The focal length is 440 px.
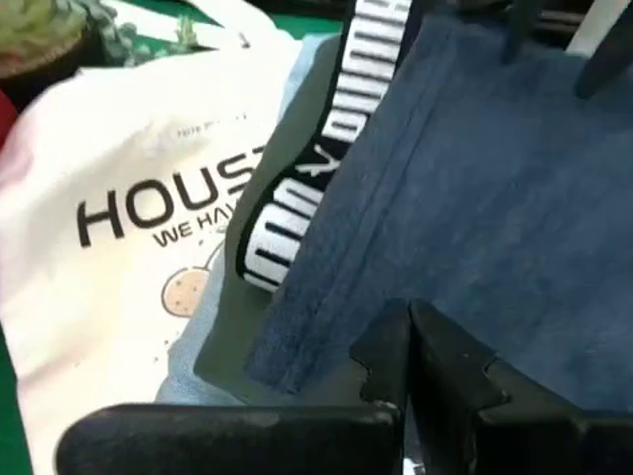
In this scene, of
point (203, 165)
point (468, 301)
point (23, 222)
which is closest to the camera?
point (468, 301)

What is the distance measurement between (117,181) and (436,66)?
19.1cm

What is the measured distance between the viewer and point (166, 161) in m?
0.288

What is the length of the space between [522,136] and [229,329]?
5.05 inches

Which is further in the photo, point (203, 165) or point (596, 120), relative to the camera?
point (203, 165)

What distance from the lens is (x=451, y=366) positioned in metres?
0.068

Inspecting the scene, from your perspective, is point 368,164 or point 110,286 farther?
point 110,286

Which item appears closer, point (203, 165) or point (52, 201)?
point (52, 201)

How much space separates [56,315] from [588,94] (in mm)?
275

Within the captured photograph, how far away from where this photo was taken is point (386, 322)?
8.7 centimetres

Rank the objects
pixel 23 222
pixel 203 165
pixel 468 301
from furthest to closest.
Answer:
pixel 203 165
pixel 23 222
pixel 468 301

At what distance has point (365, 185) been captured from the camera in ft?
0.472

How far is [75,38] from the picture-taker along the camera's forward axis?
10.92 inches

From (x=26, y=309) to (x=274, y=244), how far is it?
0.174 metres

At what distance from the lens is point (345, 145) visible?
0.188 meters

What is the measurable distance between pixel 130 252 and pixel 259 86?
0.149 meters

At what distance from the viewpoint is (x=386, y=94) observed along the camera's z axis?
0.546 feet

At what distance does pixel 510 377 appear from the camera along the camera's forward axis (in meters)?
0.063

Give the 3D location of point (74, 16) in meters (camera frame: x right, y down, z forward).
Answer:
(-0.147, -0.135, 0.278)

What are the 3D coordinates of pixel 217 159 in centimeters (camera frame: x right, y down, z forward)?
(-6.6, -5.3, 30.1)

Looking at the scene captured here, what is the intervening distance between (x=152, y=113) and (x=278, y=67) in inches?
4.25

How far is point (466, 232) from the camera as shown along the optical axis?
0.140m

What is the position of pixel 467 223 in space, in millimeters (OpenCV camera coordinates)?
(50, -5, 141)
